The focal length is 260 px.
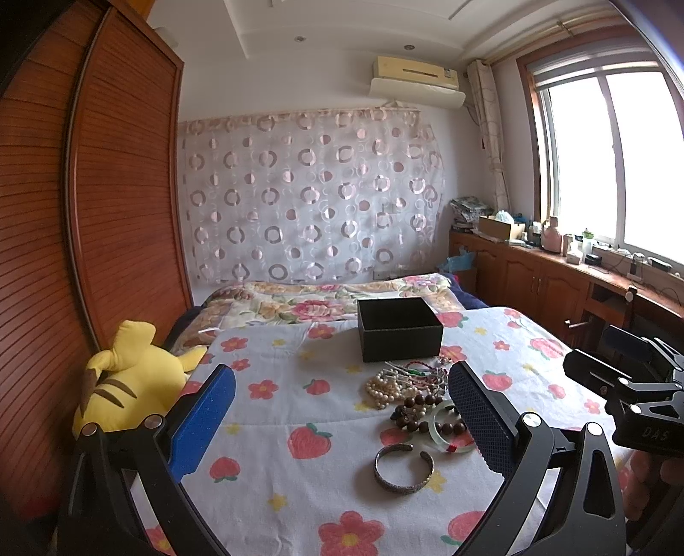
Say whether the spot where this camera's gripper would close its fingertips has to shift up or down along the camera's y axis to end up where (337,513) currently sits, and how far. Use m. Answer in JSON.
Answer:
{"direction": "down", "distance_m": 0.163}

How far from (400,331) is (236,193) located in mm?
2037

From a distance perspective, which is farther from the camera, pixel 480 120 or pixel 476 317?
pixel 480 120

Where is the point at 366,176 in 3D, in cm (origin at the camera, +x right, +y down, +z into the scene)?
(20.8, -96.0, 206.4)

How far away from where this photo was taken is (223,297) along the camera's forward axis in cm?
134.0

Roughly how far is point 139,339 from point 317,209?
181.8 cm

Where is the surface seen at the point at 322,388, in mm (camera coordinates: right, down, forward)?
(-27, 136, 349)

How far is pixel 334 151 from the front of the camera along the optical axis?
6.440ft

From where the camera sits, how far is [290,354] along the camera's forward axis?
43.3cm

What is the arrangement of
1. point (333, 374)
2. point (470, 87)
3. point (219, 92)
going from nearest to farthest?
point (333, 374)
point (219, 92)
point (470, 87)

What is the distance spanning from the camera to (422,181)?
2.121 metres

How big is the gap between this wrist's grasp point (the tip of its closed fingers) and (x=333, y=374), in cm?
26.6

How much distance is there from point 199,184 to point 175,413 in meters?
2.340

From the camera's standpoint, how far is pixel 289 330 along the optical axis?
1.694ft

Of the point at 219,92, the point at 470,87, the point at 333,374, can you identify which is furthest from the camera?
the point at 470,87

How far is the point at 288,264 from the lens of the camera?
2.216 metres

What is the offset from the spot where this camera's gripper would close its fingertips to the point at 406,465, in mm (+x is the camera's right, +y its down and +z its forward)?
(66, 144, 90)

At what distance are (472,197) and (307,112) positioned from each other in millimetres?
1712

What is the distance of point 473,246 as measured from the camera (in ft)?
6.452

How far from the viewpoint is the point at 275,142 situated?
1.871m

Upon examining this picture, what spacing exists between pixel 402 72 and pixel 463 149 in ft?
3.068

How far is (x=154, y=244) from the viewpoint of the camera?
92.0 cm

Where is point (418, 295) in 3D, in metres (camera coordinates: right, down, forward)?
(0.411, 0.025, 1.375)

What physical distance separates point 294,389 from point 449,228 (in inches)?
92.55

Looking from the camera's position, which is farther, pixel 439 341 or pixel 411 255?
pixel 411 255

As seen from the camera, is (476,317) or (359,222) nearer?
(476,317)

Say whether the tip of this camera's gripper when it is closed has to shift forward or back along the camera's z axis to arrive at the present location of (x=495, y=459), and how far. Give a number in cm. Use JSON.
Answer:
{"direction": "back", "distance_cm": 6.9}
